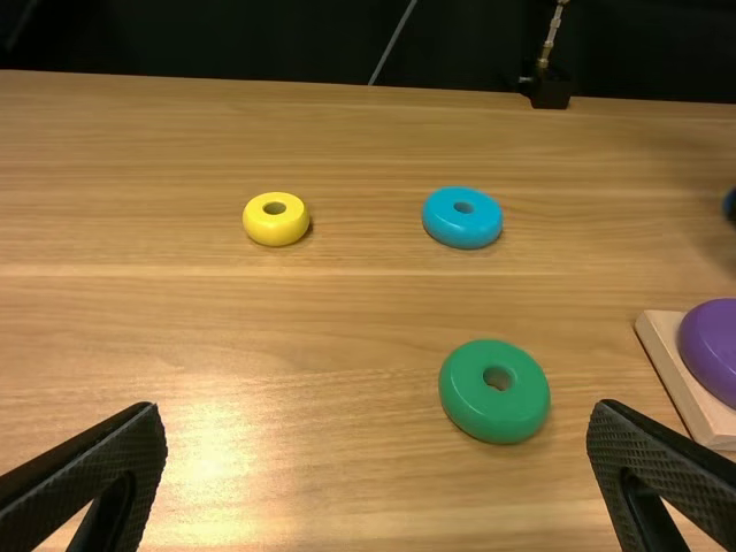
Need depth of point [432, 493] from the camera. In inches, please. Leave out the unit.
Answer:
8.1
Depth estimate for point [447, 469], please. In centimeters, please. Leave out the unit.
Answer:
21.4
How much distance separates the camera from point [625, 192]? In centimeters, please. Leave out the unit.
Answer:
42.1
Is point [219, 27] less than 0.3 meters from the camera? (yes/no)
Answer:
No.
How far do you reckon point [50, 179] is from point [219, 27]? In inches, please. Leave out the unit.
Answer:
11.7
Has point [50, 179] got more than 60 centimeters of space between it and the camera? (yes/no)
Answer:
No.
